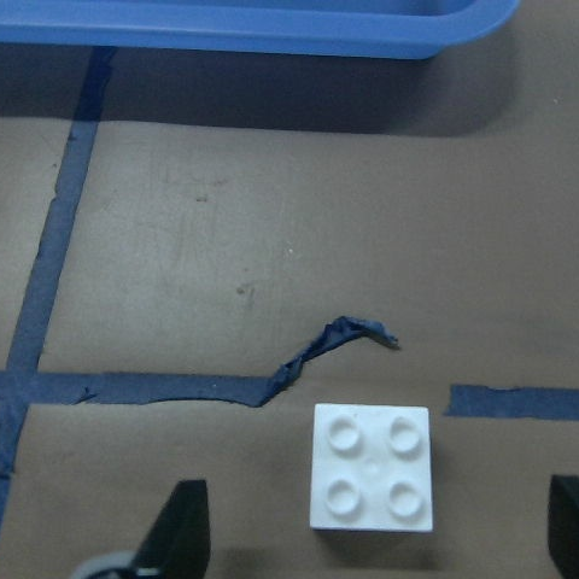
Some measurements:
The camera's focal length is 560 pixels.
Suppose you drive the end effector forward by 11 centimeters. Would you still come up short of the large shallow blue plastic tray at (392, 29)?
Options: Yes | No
No
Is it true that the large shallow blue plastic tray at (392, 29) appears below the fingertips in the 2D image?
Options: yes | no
no
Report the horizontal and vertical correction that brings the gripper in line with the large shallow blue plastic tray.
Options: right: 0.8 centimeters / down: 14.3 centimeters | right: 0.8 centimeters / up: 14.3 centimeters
right: 0.8 centimeters / up: 14.3 centimeters
